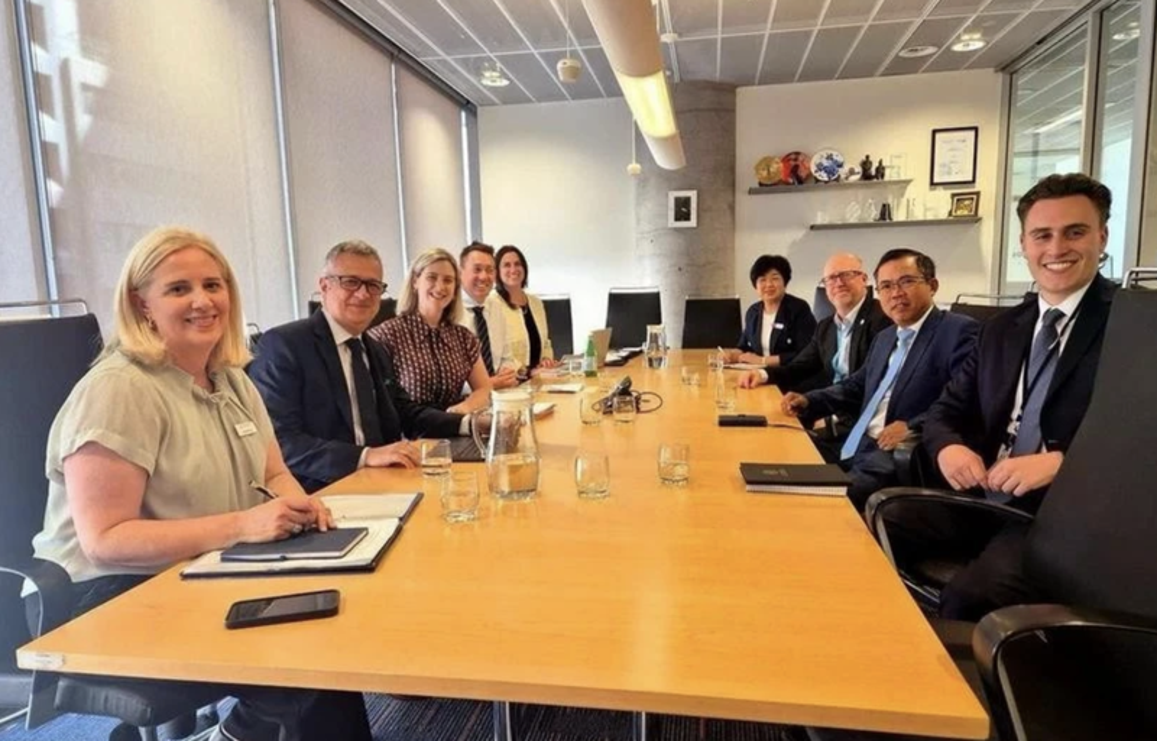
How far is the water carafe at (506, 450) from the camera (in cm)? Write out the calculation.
Edges: (501, 390), (513, 499)
Real size ≈ 22.9 cm
Size in pixels = √((513 - 501)² + (499 - 390)²) = 110 px
Focal length ≈ 670 px
Depth = focal length · real size / size in pixels = 670 · 22.9 / 110 = 139.5 cm
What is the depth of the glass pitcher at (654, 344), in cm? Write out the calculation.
Edges: (655, 324), (655, 369)
Real size ≈ 24.5 cm
Size in pixels = 369 - 324 = 45 px
Depth = focal length · real size / size in pixels = 670 · 24.5 / 45 = 364.8 cm
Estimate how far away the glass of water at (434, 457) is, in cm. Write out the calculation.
Edges: (436, 439), (436, 475)
Real size ≈ 8.4 cm
Size in pixels = 475 - 439 = 36 px
Depth = focal length · real size / size in pixels = 670 · 8.4 / 36 = 156.3 cm
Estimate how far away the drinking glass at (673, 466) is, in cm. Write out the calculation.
Edges: (674, 442), (674, 485)
Real size ≈ 9.5 cm
Size in pixels = 485 - 442 = 43 px
Depth = focal length · real size / size in pixels = 670 · 9.5 / 43 = 148.0 cm
